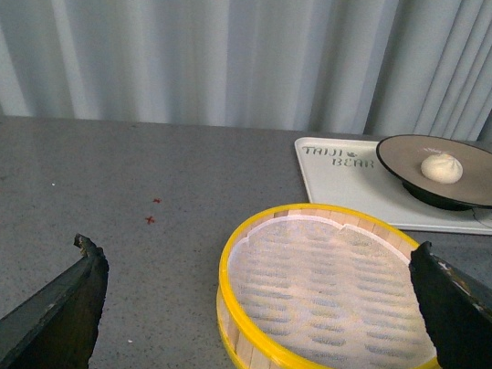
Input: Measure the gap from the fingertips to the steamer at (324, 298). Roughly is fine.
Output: Approximately 0.30 metres.
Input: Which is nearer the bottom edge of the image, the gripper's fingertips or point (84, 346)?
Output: Point (84, 346).
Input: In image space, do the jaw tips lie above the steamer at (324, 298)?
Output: Yes.
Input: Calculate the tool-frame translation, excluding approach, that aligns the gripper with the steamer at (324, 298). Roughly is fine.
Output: Right: 0.09 metres / down: 0.22 metres.
